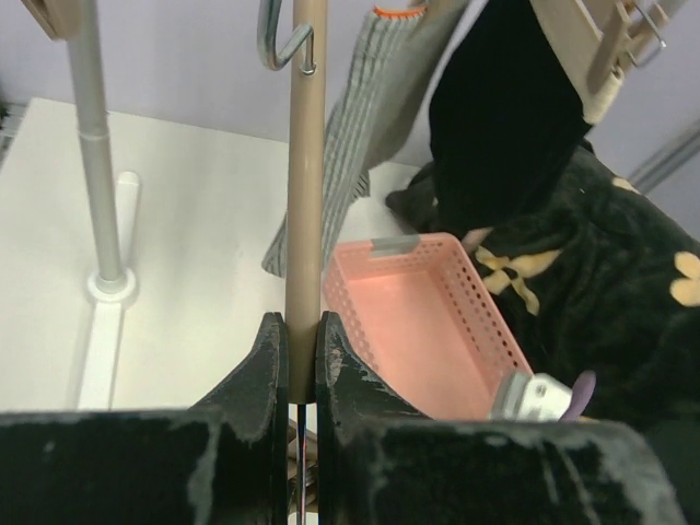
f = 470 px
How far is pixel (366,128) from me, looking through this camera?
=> Around 32.9 centimeters.
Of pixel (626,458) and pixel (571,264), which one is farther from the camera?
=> Pixel (571,264).
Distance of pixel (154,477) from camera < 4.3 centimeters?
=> Yes.
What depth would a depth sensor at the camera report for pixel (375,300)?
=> Around 70.0 centimeters.
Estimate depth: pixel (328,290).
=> Around 65.1 centimeters.
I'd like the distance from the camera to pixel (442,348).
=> Around 69.4 centimeters.
